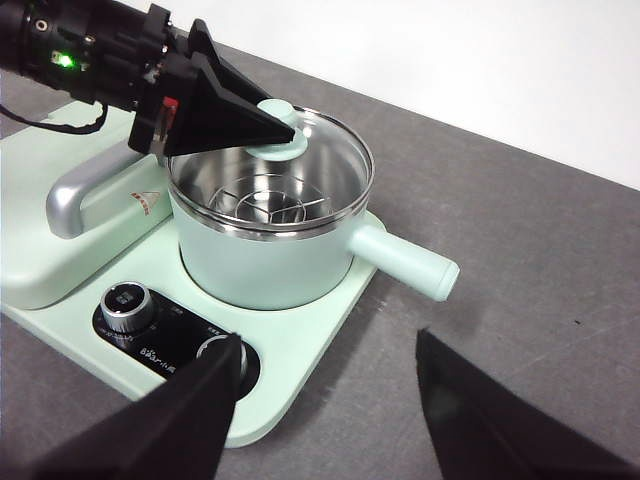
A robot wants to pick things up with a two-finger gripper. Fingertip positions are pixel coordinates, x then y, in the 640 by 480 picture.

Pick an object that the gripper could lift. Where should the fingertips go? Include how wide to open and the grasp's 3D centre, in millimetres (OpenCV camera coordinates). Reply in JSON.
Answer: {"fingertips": [[113, 281], [150, 346]], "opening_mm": 69, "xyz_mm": [-144, 54, 332]}

